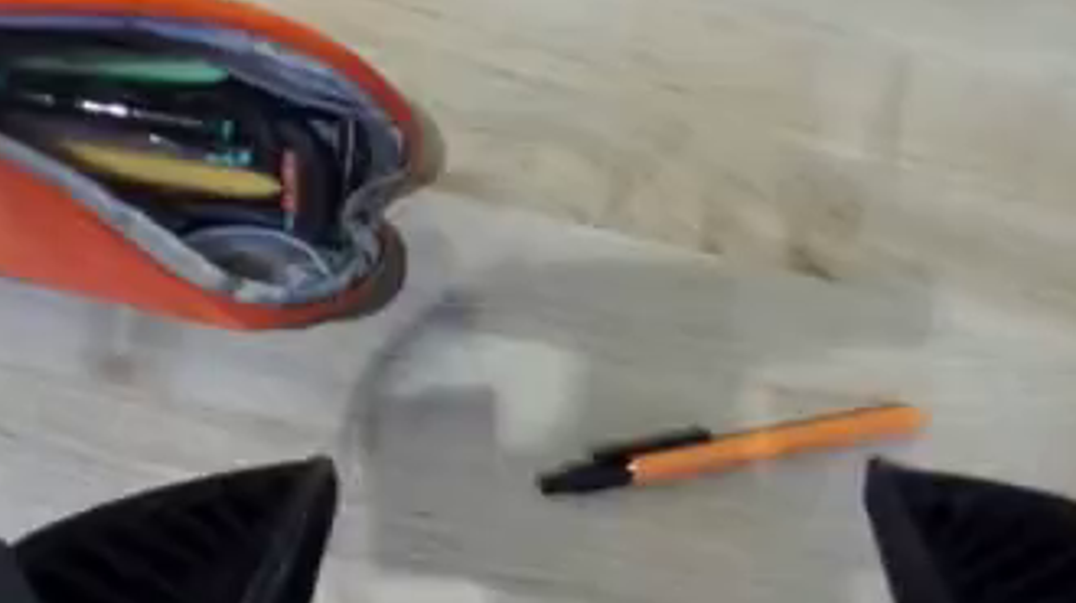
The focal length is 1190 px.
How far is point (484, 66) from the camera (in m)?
0.429
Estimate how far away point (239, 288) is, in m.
0.335
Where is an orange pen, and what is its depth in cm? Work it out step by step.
Location: (738, 448)
Opposite edges: (541, 479), (923, 415)
Apparent size = sqrt((923 - 541)^2 + (479 - 415)^2) = 387 px
Real size ≈ 14.5 cm
Depth = focal length * real size / apparent size = 1190 * 14.5 / 387 = 44.6 cm
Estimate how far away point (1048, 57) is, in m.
0.453
